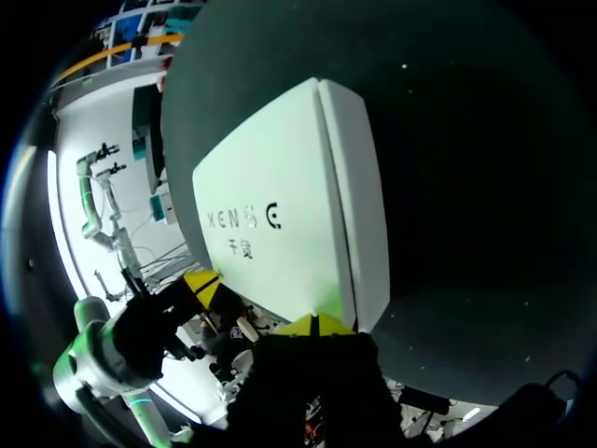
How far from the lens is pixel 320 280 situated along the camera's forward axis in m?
0.10

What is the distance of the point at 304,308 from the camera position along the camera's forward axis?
0.12 meters

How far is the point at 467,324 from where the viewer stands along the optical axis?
95 millimetres

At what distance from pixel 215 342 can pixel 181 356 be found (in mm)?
2532

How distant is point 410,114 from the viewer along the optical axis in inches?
3.11

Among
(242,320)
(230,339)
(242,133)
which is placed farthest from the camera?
(230,339)

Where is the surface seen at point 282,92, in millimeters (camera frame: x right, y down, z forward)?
(-24, -118, 124)

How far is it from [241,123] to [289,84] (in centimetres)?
7.9

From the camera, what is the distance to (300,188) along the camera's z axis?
0.306 feet

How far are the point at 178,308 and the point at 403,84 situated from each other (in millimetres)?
282

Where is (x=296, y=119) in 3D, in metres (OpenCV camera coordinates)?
(-0.008, -0.058, 0.082)

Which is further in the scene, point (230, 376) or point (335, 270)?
point (230, 376)

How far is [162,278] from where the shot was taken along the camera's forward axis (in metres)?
1.33

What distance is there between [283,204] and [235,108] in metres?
0.15

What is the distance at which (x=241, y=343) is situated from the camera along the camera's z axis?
239.1 centimetres

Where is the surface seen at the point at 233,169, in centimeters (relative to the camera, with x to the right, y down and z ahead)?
(-5.8, -5.2, 13.1)

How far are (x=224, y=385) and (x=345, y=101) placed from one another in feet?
11.81

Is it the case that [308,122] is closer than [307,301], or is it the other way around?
[308,122]

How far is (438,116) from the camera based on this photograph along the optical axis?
69mm

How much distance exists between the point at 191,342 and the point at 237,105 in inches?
150.35

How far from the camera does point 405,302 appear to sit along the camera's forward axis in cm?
12.7

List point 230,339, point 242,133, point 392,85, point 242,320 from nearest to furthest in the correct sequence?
point 392,85 < point 242,133 < point 242,320 < point 230,339

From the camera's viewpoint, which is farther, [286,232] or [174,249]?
[174,249]
